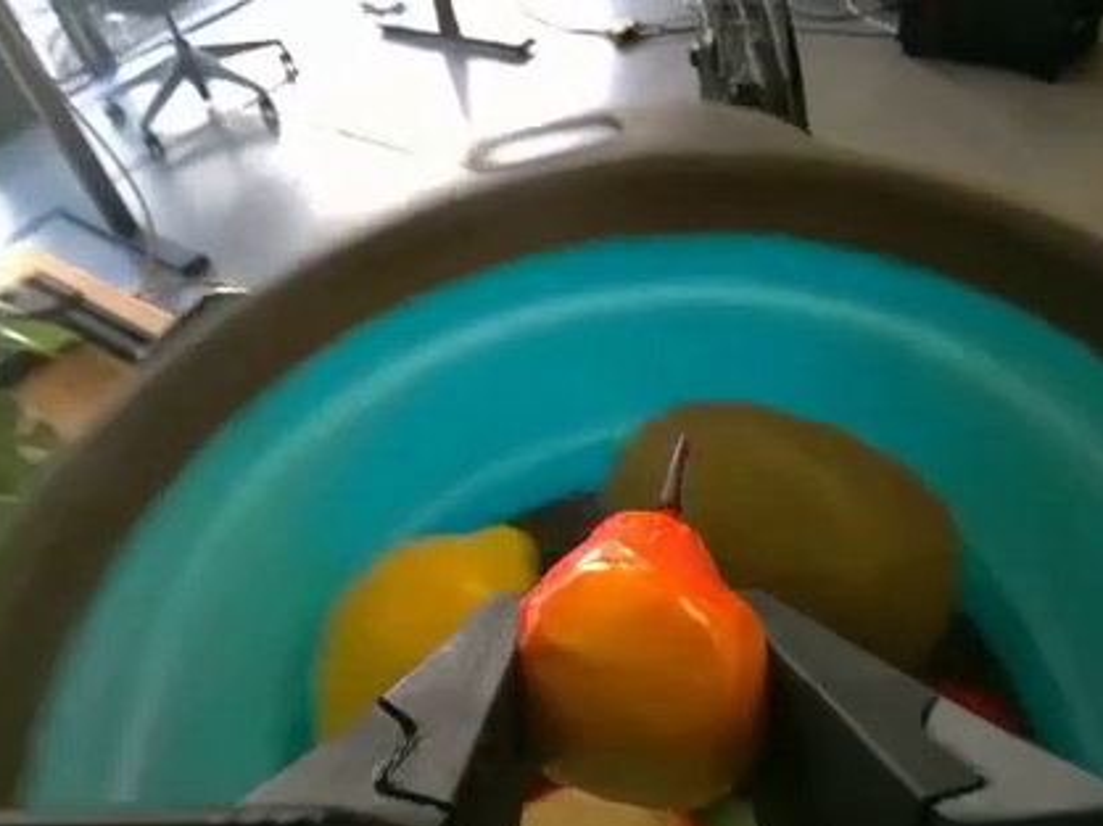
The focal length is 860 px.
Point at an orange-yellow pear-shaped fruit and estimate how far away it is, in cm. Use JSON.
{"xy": [637, 634], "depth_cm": 8.3}
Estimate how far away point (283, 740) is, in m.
0.153
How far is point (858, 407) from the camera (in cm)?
16.4
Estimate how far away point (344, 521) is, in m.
0.176
